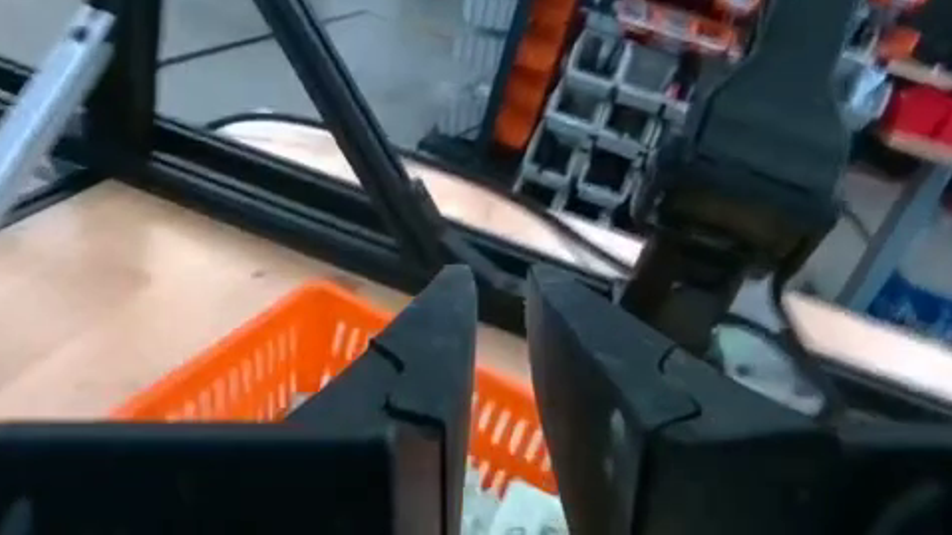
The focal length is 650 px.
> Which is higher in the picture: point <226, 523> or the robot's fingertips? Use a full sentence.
The robot's fingertips are higher in the picture.
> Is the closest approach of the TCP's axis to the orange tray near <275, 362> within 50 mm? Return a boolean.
False
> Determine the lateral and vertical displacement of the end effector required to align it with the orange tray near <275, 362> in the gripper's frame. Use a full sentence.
Move the gripper 74 mm to the left and 98 mm down.
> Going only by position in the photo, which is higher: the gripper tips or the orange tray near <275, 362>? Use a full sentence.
The gripper tips are higher in the photo.
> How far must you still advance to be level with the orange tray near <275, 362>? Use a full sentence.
The axial distance from the jaws to the orange tray near <275, 362> is 116 mm.
